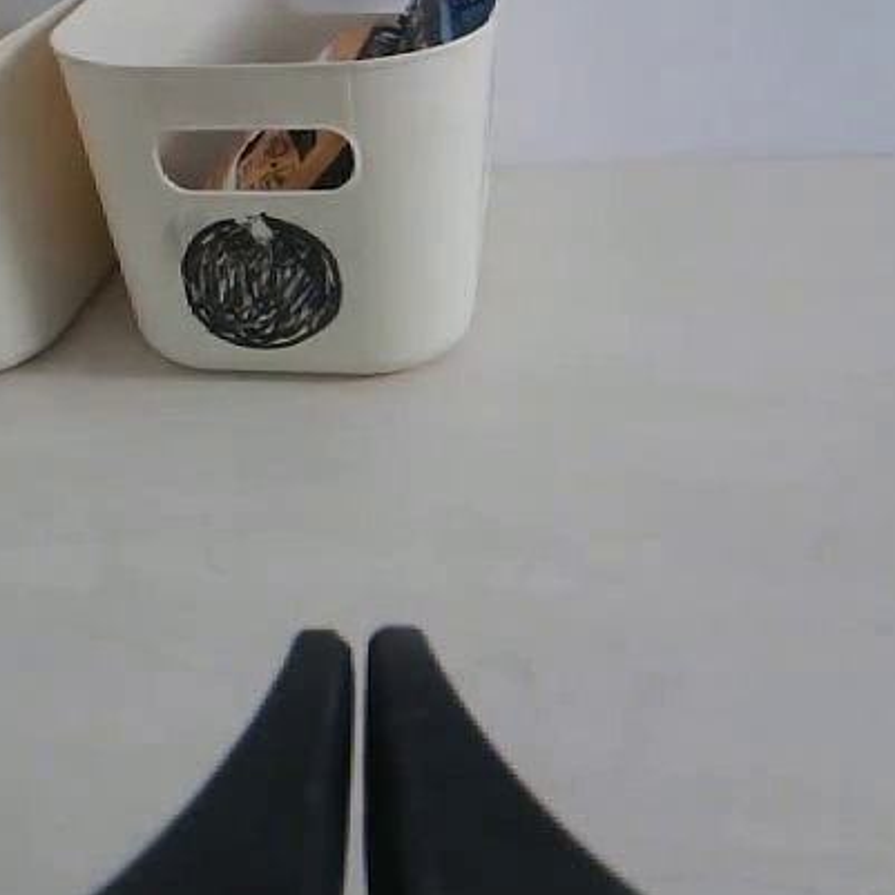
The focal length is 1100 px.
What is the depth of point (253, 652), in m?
0.359
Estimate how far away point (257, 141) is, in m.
0.467
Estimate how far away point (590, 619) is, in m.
0.360
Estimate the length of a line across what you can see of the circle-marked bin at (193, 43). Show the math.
Physical span ≈ 16.0 cm
Edge pixels: (90, 148), (487, 148)
Span in pixels = 487 − 90 = 397 px
